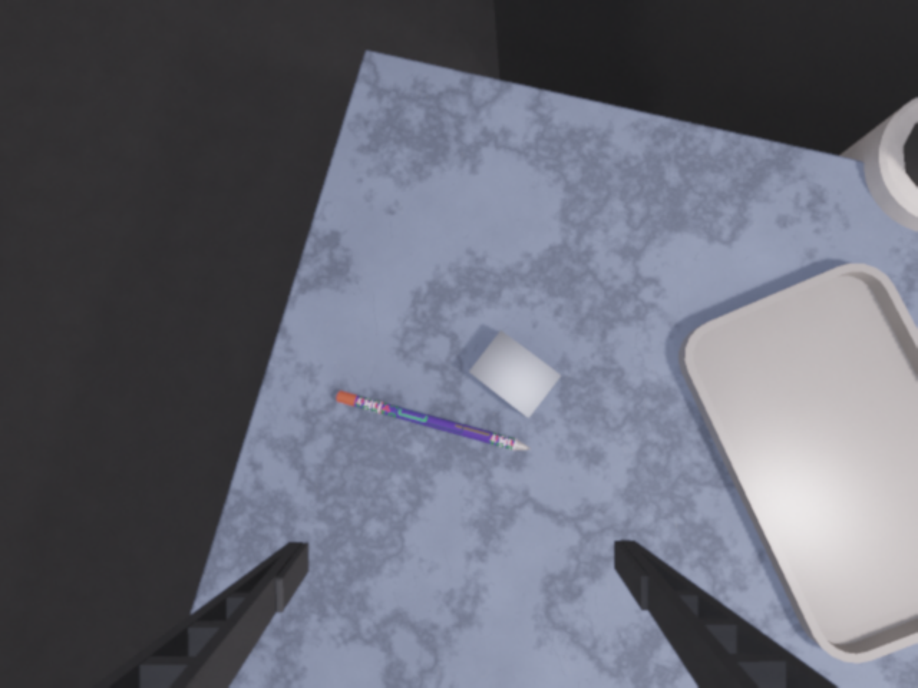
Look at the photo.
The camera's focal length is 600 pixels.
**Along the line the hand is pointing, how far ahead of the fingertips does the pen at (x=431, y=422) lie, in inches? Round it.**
11 in.

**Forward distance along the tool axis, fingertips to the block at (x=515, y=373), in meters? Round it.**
0.25 m.

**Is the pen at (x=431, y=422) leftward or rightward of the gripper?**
Left.

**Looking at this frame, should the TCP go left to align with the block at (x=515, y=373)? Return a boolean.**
False

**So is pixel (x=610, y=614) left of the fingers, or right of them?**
Right.

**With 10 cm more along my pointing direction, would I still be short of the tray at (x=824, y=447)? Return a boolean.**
True

